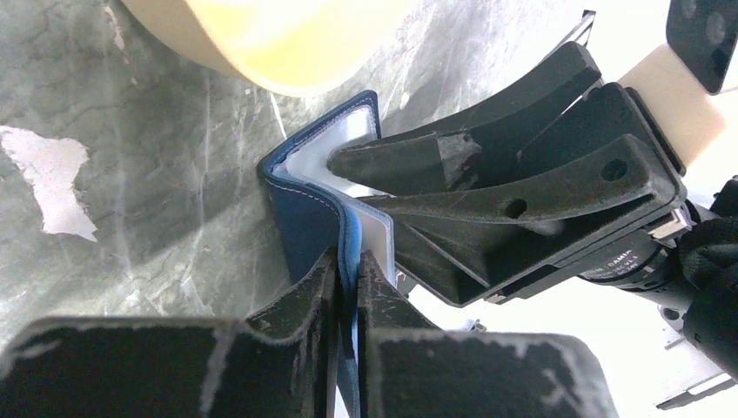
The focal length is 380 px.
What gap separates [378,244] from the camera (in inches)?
5.51

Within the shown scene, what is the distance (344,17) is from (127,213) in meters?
0.097

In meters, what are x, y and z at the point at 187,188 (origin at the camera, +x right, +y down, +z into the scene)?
(-0.066, -0.008, 0.137)

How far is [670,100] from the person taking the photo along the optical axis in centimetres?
14.1

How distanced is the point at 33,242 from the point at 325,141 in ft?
0.378

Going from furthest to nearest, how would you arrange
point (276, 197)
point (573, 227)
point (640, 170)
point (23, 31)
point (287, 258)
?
point (287, 258)
point (276, 197)
point (573, 227)
point (640, 170)
point (23, 31)

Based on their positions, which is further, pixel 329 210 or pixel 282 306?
pixel 329 210

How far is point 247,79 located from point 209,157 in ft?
0.192

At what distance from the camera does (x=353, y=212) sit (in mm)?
135

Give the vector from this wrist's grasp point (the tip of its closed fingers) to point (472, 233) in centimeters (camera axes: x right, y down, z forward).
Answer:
(5.1, -0.8, 1.2)

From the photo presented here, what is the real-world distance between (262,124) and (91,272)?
0.079m

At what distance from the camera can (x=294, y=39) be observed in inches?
5.02

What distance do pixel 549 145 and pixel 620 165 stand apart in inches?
1.89

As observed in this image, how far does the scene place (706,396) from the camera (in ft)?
1.768

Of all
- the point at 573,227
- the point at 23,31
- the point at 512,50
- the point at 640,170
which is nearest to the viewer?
the point at 23,31

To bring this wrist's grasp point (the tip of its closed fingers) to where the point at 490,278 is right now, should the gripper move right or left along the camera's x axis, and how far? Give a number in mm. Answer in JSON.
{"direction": "right", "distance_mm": 61}

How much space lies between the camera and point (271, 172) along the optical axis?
0.157m

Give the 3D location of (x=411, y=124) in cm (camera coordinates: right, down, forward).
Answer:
(2.9, -5.7, 24.8)

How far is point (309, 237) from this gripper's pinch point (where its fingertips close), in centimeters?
2.2

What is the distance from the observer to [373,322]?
0.079 meters

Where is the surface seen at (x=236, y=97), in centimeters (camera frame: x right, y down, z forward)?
(-4.9, -4.2, 13.8)

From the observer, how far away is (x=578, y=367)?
32 millimetres

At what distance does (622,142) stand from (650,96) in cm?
4.6

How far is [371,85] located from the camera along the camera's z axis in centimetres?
19.8

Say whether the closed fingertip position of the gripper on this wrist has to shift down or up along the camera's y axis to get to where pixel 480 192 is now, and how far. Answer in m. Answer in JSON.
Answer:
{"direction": "up", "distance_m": 0.025}

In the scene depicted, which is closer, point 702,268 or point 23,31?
point 23,31

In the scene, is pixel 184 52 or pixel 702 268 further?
pixel 702 268
